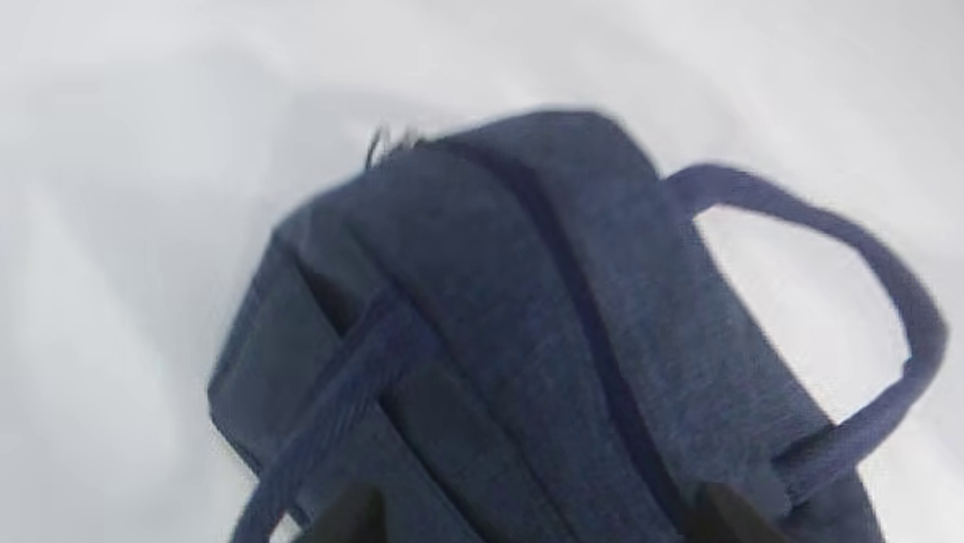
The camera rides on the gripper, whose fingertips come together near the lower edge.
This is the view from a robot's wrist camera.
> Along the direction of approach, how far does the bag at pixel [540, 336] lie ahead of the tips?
Around 10.0 cm to go.
